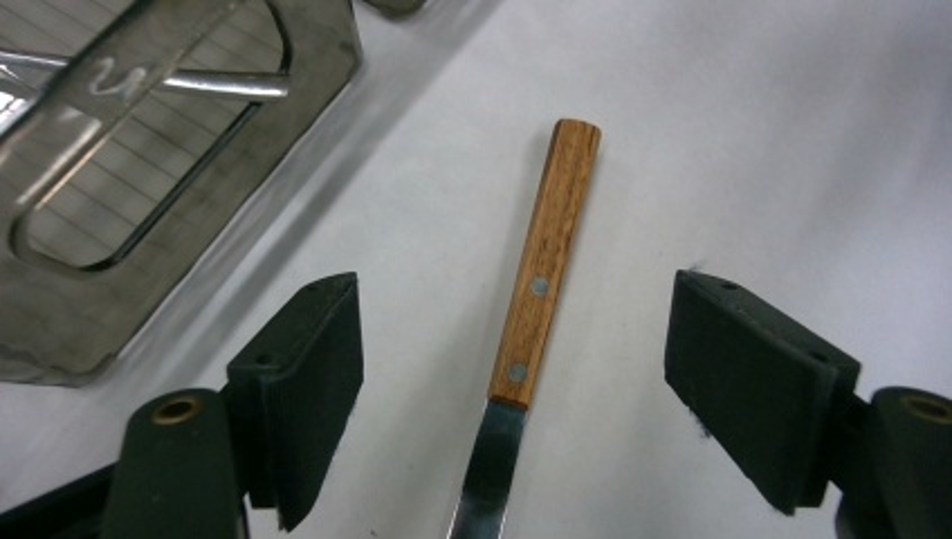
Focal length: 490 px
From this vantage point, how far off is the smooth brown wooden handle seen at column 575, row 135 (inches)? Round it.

7 in

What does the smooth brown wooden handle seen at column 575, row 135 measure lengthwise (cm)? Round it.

10 cm

